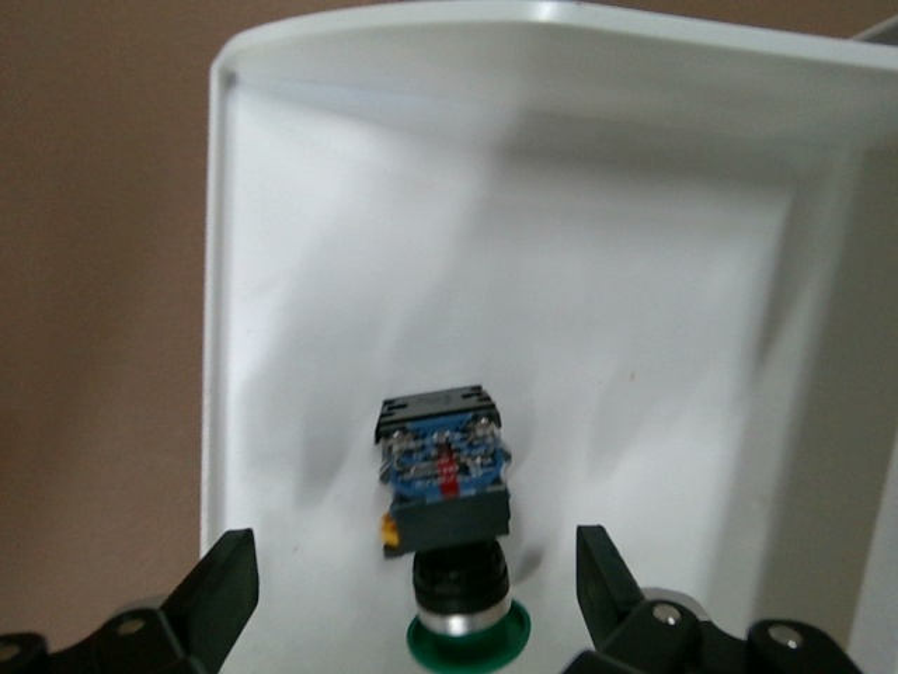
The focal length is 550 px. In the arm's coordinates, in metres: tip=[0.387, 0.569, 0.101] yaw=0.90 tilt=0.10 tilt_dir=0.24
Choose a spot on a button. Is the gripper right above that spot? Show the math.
Button: pixel (442, 485)
Spot straight below the gripper: (416, 537)
Gap right in the picture ≈ 0.007 m
Gap up in the picture ≈ 0.021 m
Picture right, in the arm's axes = (cos(yaw), sin(yaw)) = (cos(0.90), sin(0.90)) = (0.622, 0.783)
Picture up, in the arm's axes = (-sin(yaw), cos(yaw)) = (-0.783, 0.622)
Move = gap right × picture right + gap up × picture up = 0.007 × (0.622, 0.783) + 0.021 × (-0.783, 0.622) = (-0.012, 0.019) m
Goal = tip + move = (0.387, 0.569) + (-0.012, 0.019) = (0.375, 0.588) m
Length of the move = √((-0.012)² + 0.019²) = 0.022 m
Lined up (within 0.02 m)? 0.022 ≥ 0.02, so no
